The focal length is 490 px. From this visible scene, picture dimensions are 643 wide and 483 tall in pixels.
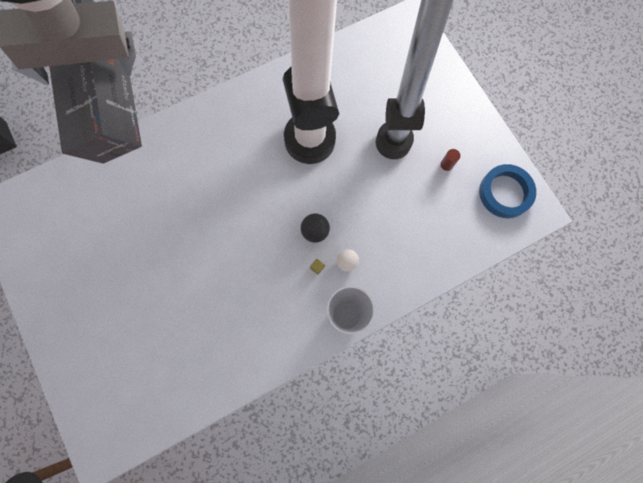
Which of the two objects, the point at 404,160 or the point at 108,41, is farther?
the point at 404,160

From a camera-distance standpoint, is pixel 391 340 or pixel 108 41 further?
pixel 391 340

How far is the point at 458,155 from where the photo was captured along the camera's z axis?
966 mm

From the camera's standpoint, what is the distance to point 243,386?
2.921 ft

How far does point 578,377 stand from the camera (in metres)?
1.27

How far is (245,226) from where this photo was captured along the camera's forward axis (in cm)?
96.4

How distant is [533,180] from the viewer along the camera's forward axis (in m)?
0.98

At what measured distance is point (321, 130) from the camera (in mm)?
920

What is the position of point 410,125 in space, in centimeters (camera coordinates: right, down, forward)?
(16.1, -21.1, 88.4)

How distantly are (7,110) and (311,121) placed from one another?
1.60 m

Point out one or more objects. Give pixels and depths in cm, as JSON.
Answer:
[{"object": "cylinder", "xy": [450, 159], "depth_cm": 96.3}, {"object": "ball", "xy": [347, 260], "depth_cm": 91.1}, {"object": "cup", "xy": [350, 310], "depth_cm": 92.7}]

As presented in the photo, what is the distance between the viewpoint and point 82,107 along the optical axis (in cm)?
62.7

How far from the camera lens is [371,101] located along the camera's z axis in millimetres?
1041

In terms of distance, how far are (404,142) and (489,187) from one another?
0.632 feet

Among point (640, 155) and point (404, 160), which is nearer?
point (404, 160)

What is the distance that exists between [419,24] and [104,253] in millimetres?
697

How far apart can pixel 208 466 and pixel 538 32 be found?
2096 millimetres

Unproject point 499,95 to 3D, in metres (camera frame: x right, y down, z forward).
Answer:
(0.714, -0.585, 1.955)
